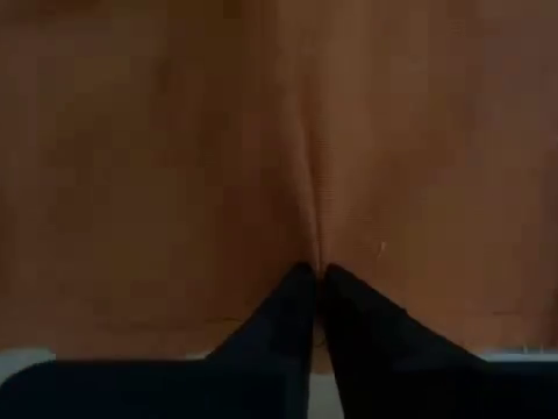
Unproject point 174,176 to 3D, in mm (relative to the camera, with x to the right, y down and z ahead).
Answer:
(-32, -10, 116)

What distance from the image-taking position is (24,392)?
0.034 m

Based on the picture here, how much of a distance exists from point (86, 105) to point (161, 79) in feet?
0.077

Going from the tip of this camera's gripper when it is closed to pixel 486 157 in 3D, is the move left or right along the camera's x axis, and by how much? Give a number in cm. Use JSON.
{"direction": "right", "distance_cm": 5.8}

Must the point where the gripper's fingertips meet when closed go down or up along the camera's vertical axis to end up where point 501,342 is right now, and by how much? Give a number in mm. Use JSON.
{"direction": "down", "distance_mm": 27}

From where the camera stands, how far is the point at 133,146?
114mm

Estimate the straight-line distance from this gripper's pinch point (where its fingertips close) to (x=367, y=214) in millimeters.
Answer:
27

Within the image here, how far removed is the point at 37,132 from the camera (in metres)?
0.112

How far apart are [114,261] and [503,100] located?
0.135 m

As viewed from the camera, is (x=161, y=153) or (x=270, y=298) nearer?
(x=270, y=298)

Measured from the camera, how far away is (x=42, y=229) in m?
0.114

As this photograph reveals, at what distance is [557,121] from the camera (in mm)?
125

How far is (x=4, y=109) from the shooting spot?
11.1cm

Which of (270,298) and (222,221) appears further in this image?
(222,221)

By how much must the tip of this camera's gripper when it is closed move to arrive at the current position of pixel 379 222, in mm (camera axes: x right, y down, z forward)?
(21, -15, 12)

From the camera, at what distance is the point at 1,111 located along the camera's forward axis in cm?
11.1

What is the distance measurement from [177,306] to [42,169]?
0.058 meters

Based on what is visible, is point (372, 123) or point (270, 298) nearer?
point (270, 298)

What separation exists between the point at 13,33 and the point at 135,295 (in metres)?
0.084

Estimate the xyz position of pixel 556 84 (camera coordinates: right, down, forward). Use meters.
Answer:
(0.092, -0.041, 0.123)

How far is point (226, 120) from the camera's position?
115 mm

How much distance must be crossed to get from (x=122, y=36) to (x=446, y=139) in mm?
106

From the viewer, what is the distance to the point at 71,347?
11.7 centimetres

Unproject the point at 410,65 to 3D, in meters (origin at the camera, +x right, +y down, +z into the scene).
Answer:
(0.042, -0.046, 0.119)

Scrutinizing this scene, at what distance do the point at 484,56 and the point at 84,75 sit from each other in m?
0.125
